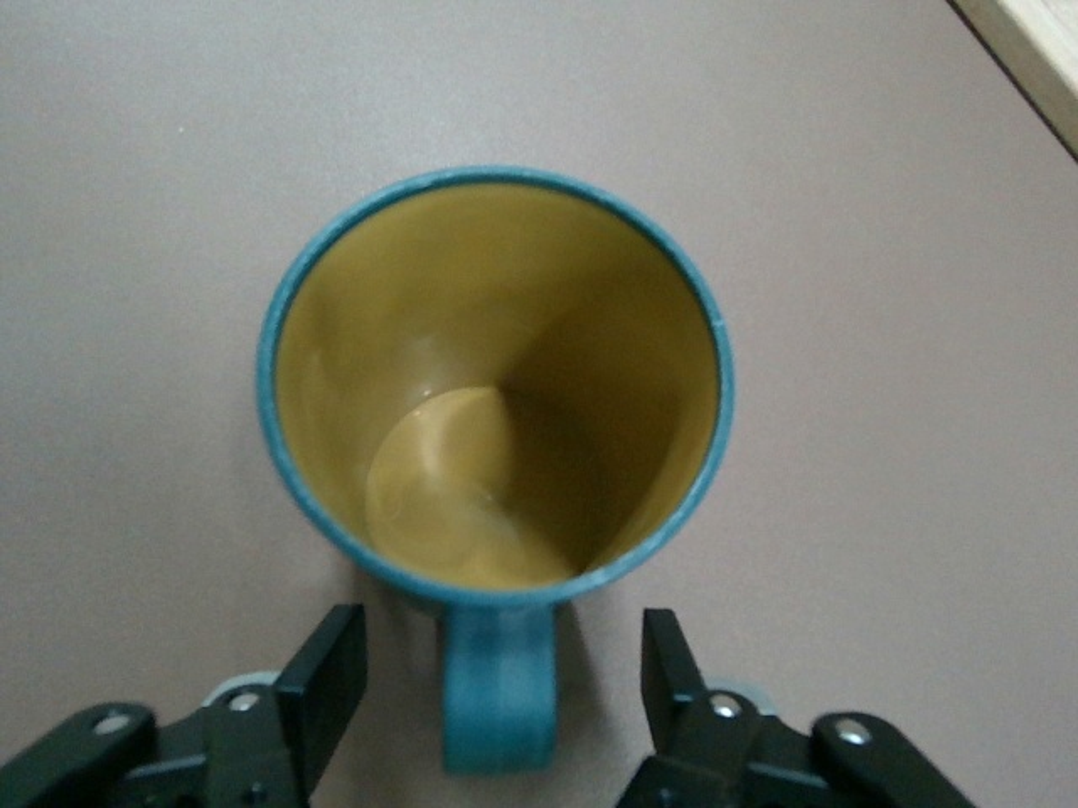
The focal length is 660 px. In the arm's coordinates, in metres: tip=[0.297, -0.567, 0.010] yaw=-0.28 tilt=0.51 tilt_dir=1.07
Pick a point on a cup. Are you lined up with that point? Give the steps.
Cup: at (496, 366)
Going straight down, the gripper lands at: (503, 657)
Error right in the picture ≈ -0.003 m
Error up in the picture ≈ 0.082 m
Picture right, in the arm's axes = (cos(yaw), sin(yaw)) = (cos(-0.28), sin(-0.28)) = (0.961, -0.276)
Picture up, in the arm's axes = (-sin(yaw), cos(yaw)) = (0.276, 0.961)
Move = error right * picture right + error up * picture up = -0.003 * (0.961, -0.276) + 0.082 * (0.276, 0.961) = (0.020, 0.080) m
New position = tip + move = (0.297, -0.567) + (0.020, 0.080) = (0.317, -0.487) m
Length of the move = sqrt(0.020^2 + 0.080^2) = 0.082 m
Lined up (within 0.02 m)? 0.082 >= 0.02, so no
